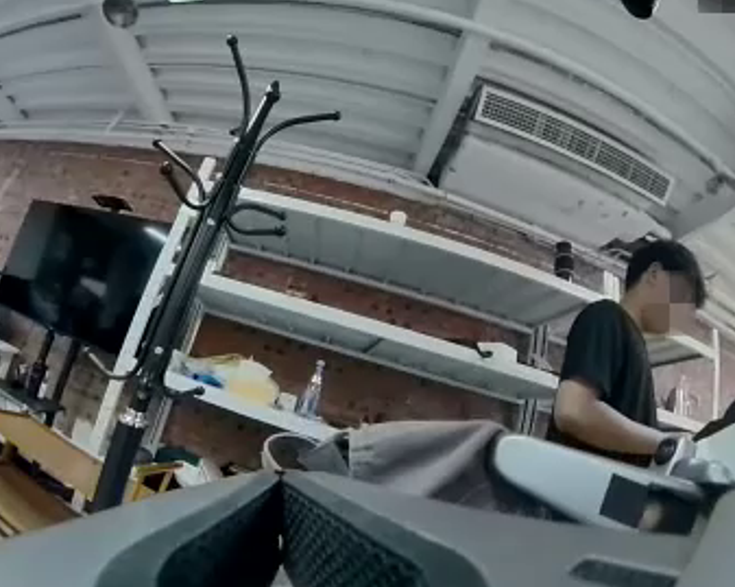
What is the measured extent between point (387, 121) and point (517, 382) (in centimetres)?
169.5

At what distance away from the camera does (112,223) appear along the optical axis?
1367mm

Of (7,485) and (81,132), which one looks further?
(81,132)

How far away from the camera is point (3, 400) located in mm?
1053

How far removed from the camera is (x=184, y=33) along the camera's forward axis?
4.938ft

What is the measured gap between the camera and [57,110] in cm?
199.1

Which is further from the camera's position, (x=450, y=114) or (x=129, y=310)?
(x=450, y=114)

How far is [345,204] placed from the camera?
6.972ft

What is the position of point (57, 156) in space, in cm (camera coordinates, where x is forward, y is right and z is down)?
(187.3, -249.3, -125.7)

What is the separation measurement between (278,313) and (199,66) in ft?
5.841

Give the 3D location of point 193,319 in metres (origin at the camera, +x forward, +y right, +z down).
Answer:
(1.646, -0.963, 0.141)

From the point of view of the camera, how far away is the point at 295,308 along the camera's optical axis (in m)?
1.191

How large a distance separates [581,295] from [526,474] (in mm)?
1594

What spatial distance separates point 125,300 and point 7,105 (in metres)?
3.055

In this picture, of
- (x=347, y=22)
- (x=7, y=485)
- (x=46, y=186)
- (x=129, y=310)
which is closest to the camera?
(x=7, y=485)

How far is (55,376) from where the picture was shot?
1339 mm

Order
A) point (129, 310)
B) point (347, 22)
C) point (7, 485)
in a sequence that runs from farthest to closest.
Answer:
point (347, 22) > point (129, 310) > point (7, 485)

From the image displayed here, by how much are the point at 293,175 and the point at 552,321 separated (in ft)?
5.993

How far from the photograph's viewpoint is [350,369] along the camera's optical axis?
178.8 centimetres

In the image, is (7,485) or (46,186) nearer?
(7,485)

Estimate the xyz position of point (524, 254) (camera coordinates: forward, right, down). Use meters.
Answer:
(2.259, 1.073, -0.269)

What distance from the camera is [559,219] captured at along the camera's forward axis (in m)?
2.092

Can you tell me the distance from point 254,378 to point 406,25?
5.974 ft
